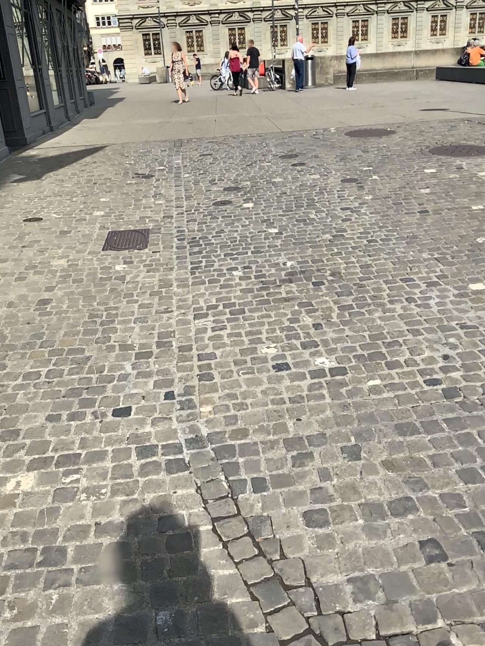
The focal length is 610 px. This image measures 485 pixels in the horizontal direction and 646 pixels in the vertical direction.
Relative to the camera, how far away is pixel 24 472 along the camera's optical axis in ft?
7.93

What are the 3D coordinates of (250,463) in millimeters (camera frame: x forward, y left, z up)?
(2431, -33, -564)

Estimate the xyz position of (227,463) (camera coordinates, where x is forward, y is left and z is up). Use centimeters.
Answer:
(244, 6, -57)

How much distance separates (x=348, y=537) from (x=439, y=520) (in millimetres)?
322

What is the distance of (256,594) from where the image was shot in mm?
1845

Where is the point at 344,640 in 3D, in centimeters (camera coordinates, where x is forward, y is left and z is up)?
(169, -29, -89)

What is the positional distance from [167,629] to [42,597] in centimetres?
42

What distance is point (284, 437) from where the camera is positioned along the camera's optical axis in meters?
2.56

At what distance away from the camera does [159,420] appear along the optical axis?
2728mm

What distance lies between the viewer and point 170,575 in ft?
6.31

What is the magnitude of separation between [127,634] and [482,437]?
1.54 meters

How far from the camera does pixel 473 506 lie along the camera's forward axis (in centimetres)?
211

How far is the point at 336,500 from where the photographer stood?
2.20 meters

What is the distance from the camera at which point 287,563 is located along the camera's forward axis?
195 centimetres

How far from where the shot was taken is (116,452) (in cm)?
253

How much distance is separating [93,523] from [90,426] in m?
0.63
